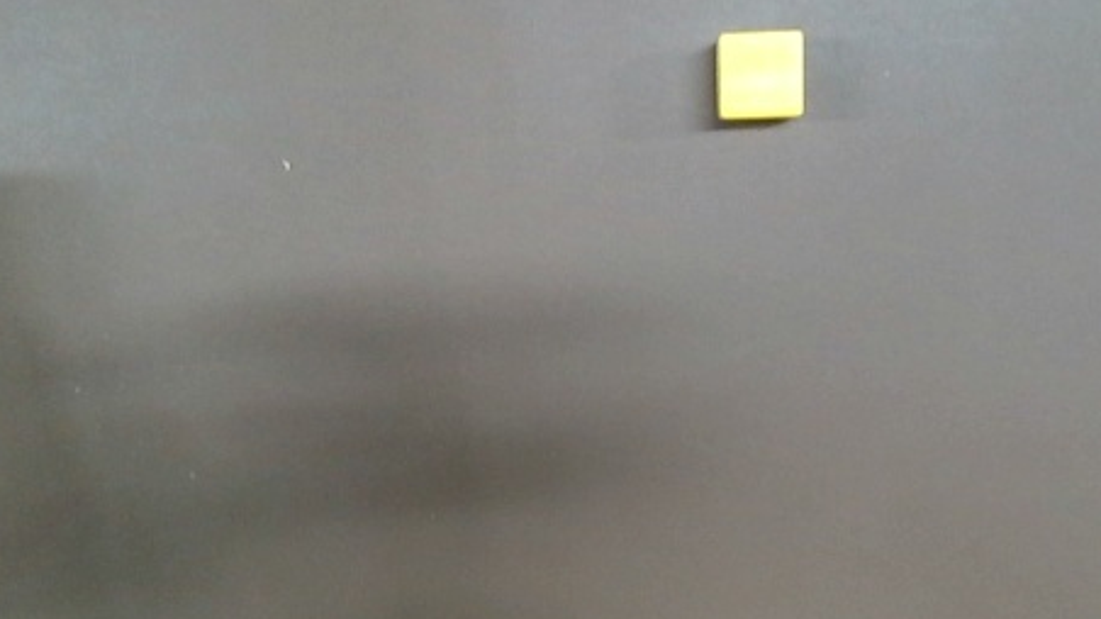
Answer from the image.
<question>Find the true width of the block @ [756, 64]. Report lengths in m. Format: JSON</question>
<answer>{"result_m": 0.051}</answer>
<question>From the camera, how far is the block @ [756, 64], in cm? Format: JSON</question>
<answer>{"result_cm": 56.1}</answer>
